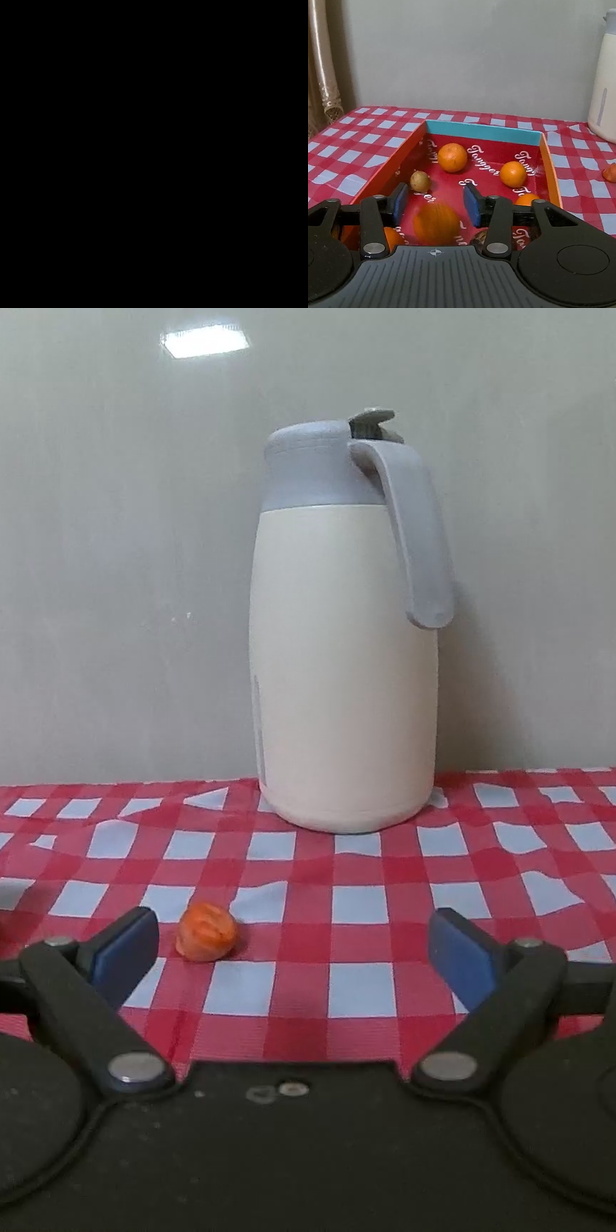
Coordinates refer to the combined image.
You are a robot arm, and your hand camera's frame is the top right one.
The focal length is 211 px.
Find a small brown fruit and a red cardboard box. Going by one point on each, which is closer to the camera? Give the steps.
Small brown fruit: pixel (420, 181), depth ≈ 23.2 cm
Red cardboard box: pixel (482, 132), depth ≈ 27.7 cm
Comparison: 23.2 < 27.7
Answer: small brown fruit
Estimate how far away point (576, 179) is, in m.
0.241
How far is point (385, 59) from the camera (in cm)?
52.2
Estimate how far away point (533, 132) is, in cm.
24.9
